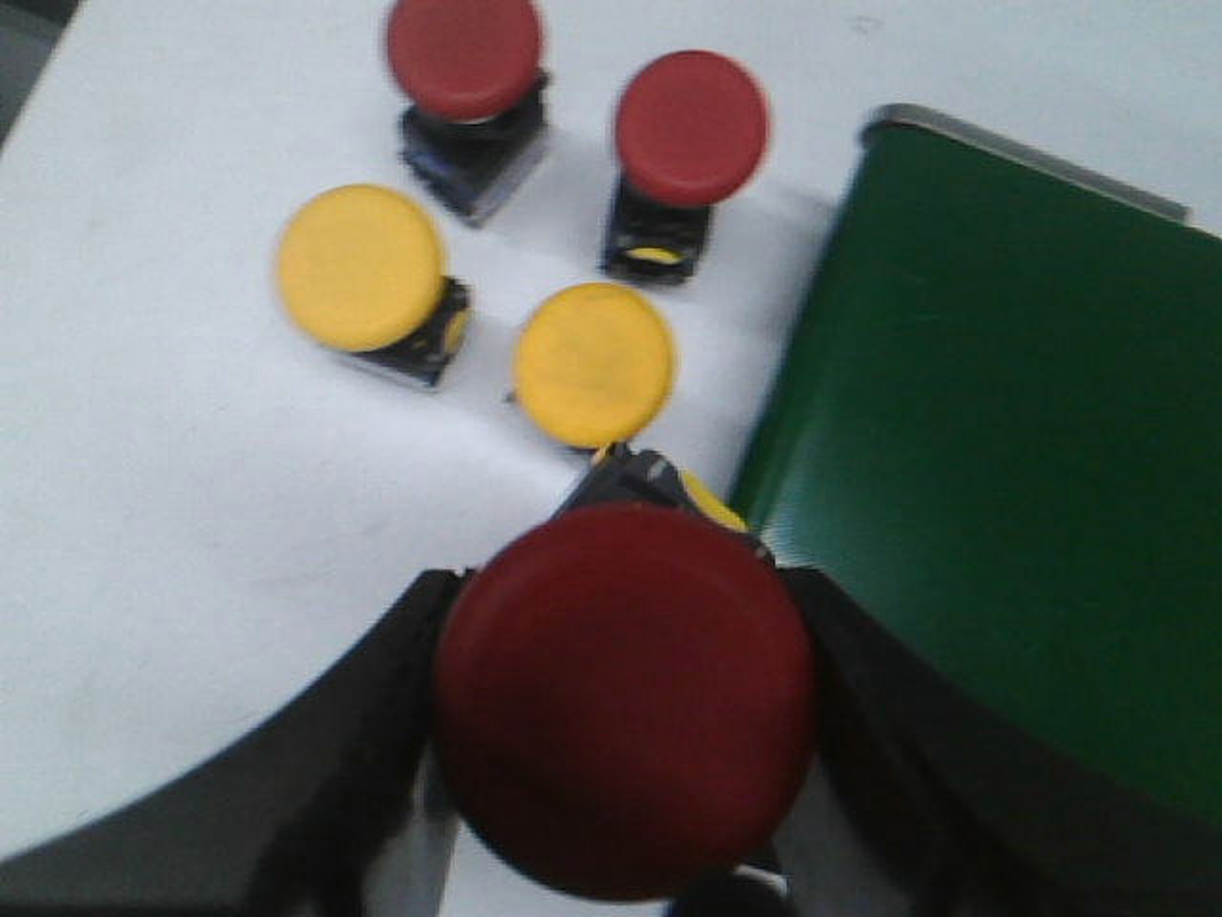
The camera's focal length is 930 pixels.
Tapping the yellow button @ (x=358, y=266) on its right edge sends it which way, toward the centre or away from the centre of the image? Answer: away from the centre
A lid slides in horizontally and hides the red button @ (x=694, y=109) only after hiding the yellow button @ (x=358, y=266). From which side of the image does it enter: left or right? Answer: left
